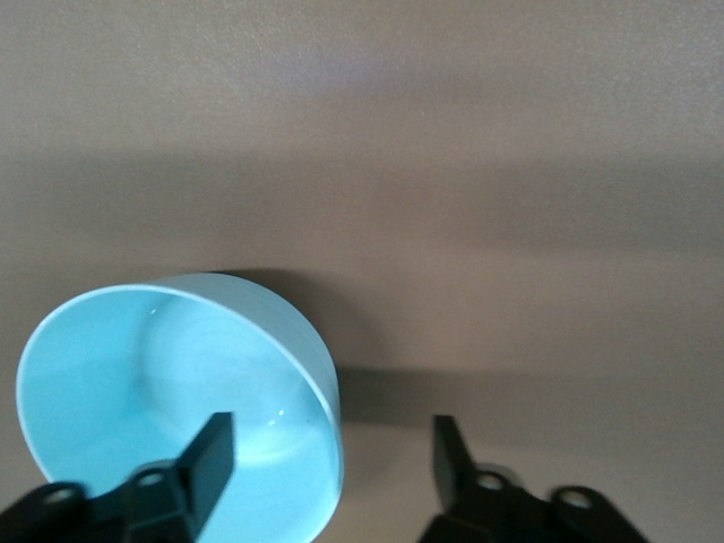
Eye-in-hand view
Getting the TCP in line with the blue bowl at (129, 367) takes 9.2 cm to the left and 1.6 cm up.
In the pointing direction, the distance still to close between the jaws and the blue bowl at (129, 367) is 2.9 cm.
